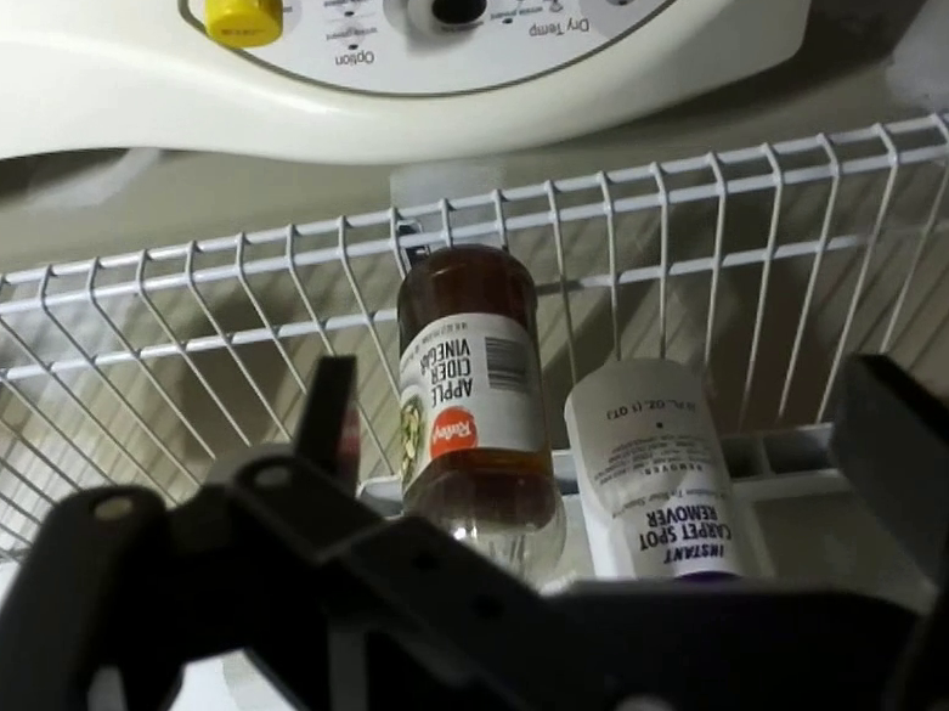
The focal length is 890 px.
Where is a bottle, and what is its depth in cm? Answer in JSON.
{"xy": [480, 487], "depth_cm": 33.1}
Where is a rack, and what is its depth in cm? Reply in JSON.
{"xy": [803, 253], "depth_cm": 43.4}
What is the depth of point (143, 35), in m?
0.569
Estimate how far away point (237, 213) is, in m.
0.902
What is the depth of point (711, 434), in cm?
46.9
